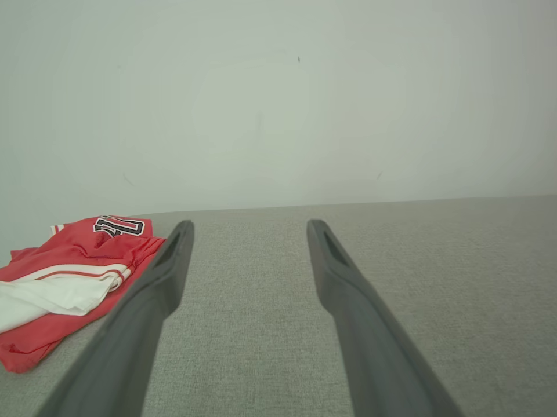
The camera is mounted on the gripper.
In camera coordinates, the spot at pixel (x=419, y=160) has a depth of 661 mm.
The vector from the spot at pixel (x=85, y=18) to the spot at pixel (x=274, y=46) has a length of 372 mm.
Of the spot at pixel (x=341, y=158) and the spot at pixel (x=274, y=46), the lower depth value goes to the spot at pixel (x=274, y=46).
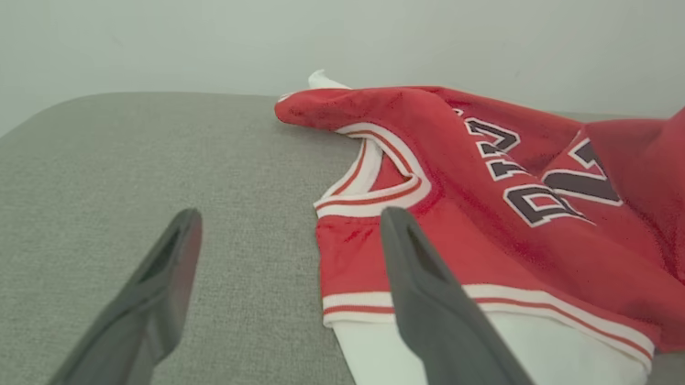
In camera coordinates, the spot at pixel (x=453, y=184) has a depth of 301 mm.
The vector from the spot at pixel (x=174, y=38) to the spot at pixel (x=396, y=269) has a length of 610 mm.
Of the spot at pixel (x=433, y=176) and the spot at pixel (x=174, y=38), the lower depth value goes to the spot at pixel (x=433, y=176).
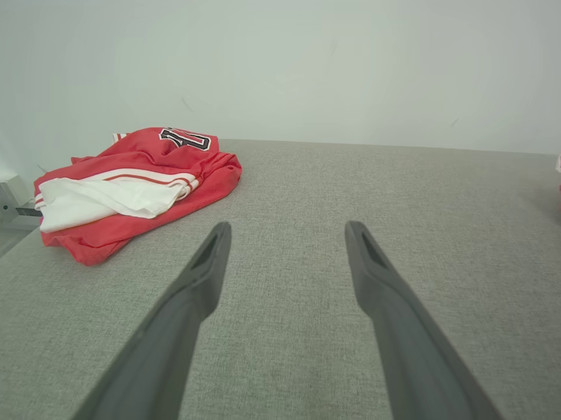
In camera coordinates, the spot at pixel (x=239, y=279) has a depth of 224 mm.
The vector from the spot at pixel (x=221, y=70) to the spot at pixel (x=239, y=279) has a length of 510 mm.
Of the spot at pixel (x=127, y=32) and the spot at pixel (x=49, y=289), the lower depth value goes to the spot at pixel (x=49, y=289).
